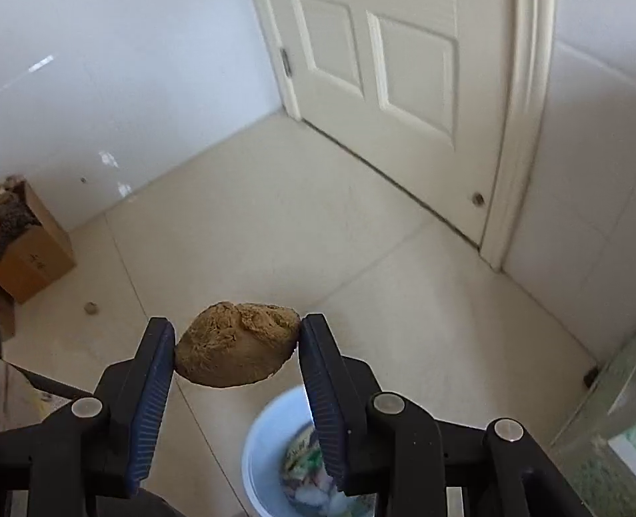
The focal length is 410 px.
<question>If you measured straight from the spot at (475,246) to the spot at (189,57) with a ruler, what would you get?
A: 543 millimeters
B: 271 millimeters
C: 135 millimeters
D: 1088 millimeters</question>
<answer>D: 1088 millimeters</answer>
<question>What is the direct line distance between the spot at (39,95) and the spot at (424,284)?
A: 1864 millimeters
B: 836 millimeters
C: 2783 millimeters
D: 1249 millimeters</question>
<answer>D: 1249 millimeters</answer>
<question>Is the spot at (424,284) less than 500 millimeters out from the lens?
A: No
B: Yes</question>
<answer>A: No</answer>
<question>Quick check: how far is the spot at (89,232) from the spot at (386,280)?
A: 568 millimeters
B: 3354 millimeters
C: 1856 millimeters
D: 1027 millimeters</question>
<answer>D: 1027 millimeters</answer>
